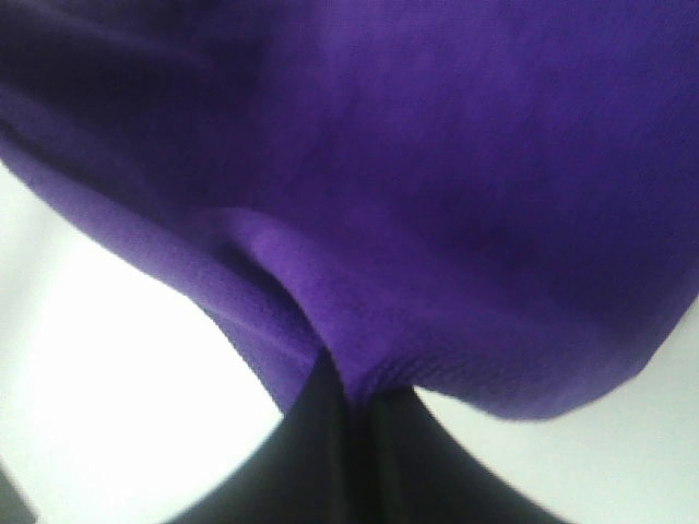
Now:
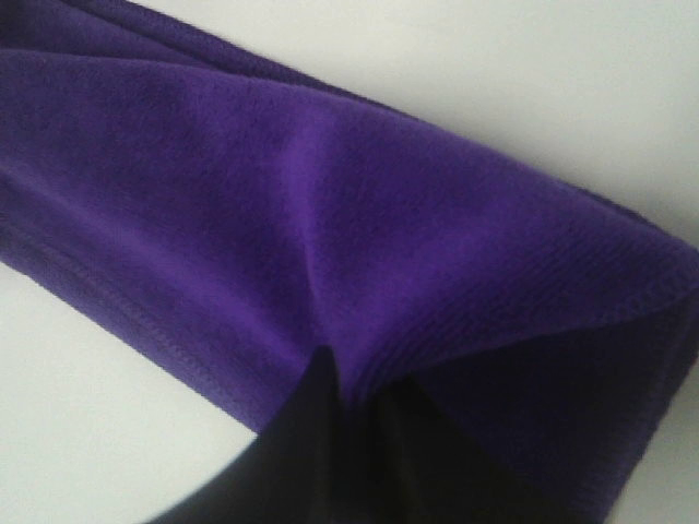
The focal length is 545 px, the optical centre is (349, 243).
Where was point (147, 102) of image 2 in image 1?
out of view
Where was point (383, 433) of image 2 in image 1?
on the gripper
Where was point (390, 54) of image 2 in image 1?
out of view
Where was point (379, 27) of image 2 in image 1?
out of view
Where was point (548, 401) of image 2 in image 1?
out of view
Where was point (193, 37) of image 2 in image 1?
out of view
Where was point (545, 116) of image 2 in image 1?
out of view
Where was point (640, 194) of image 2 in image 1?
out of view
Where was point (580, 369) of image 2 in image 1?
out of view
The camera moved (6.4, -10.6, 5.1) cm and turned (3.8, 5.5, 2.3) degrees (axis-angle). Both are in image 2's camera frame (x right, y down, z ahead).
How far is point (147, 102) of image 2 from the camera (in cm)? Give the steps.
Same point in image 1: out of view, so can't triangulate
Estimated depth ~ 17.4 cm
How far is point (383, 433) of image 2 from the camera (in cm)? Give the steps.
Same point in image 1: it moves with the camera, so can't triangulate
Estimated depth ~ 8.4 cm
